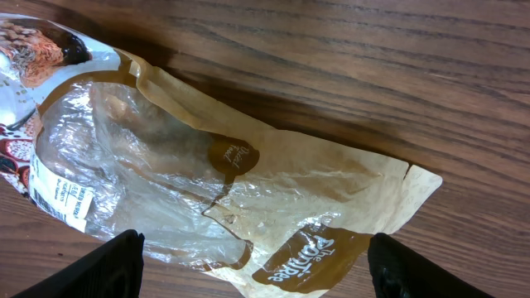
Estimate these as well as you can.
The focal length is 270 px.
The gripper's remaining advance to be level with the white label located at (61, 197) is 40 millimetres.
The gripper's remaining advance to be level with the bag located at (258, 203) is 29 millimetres.
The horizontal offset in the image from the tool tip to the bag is 2 millimetres to the left.
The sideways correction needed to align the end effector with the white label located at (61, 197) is 103 millimetres to the left.
